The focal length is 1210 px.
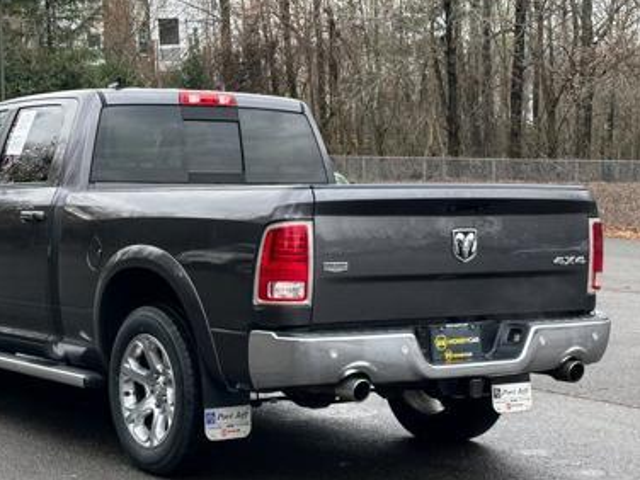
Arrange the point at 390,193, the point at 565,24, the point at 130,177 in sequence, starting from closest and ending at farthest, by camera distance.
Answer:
1. the point at 390,193
2. the point at 130,177
3. the point at 565,24

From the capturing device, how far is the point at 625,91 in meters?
40.4

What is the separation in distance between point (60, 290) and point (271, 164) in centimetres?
167

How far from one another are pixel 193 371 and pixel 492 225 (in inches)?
64.1

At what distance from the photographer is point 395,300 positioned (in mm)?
5684

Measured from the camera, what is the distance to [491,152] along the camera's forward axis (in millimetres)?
43738

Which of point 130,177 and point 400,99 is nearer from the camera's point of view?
point 130,177

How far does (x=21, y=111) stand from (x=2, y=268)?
3.45ft

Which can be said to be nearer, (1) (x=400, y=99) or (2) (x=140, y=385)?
(2) (x=140, y=385)

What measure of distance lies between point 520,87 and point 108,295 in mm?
31968

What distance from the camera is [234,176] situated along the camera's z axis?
7.55 m

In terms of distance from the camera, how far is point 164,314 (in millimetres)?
6145

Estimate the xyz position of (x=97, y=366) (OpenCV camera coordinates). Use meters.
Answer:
(-1.25, 0.71, 6.75)

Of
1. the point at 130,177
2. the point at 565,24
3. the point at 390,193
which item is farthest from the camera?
the point at 565,24

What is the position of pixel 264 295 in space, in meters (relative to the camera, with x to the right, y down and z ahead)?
(-0.25, 0.25, 5.46)

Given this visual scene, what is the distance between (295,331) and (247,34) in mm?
37846

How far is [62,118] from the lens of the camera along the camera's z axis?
7.32 m

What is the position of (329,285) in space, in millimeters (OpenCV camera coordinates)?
(42, 203, 5481)

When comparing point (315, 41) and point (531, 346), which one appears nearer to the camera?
point (531, 346)

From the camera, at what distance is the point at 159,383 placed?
20.4 ft

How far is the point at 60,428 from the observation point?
741 cm

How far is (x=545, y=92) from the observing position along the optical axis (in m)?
40.5

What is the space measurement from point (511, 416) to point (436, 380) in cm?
250
